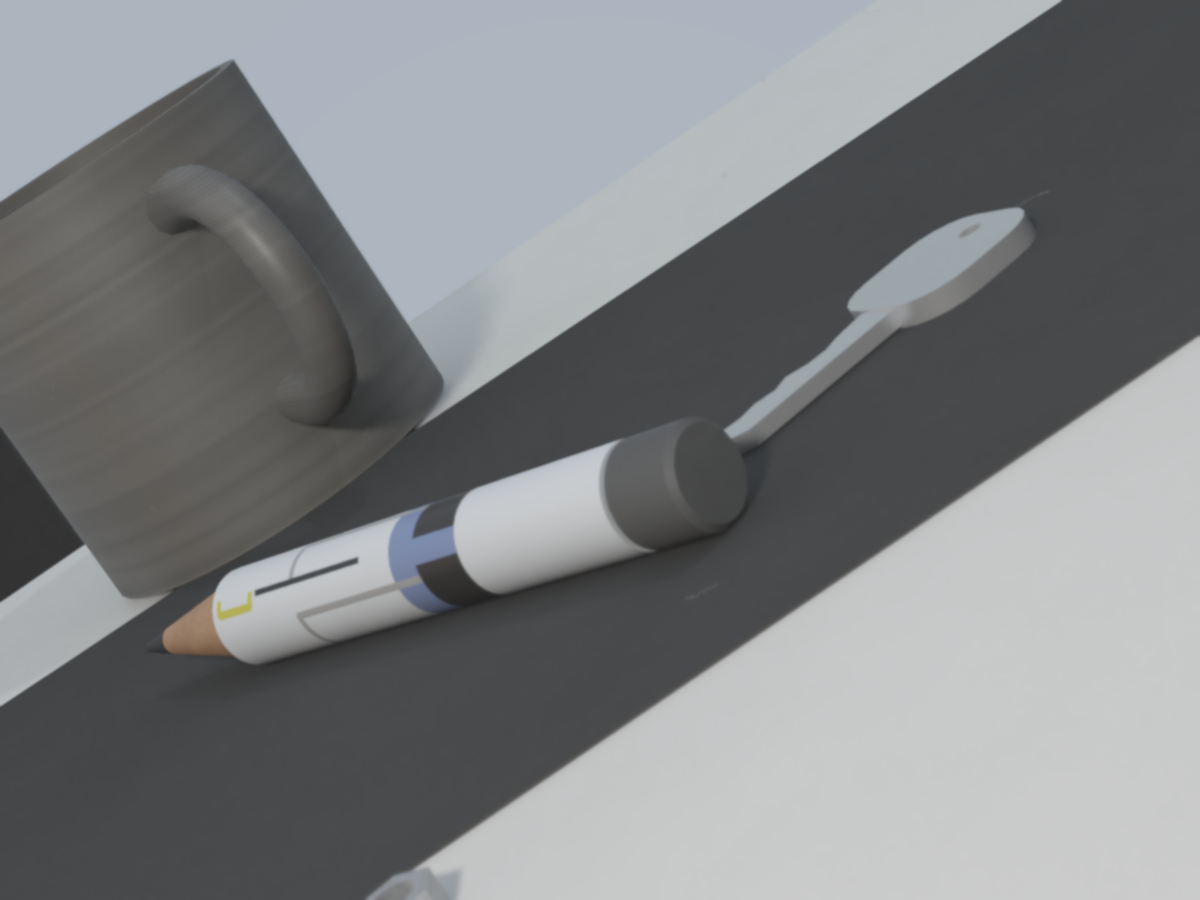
> How far is the marker at (475, 546) from the mug at (191, 341)?
5.5 in
> For this image, determine the depth of the marker at (475, 546).
13.9 in
> How far away from the viewer does the key at (897, 305) sit?
14.4 in
> How much further from the camera does the mug at (191, 341) appear to be than point (418, 557)?
4.4 in
> Estimate, in the real 3D scene, the distance from the key at (897, 305) to point (443, 488).
4.2 in
> Please report the distance between the lens and point (986, 816).
8.9 in
> Estimate how far from the lens point (443, 488) is.
17.3 in
